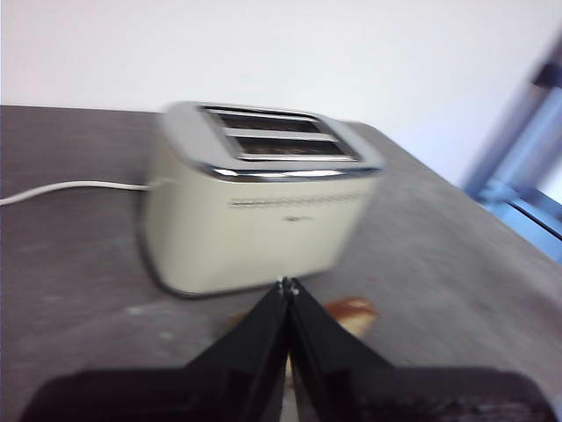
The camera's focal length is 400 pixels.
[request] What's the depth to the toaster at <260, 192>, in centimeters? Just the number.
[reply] 38
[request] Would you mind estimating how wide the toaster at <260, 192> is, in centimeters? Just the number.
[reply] 25
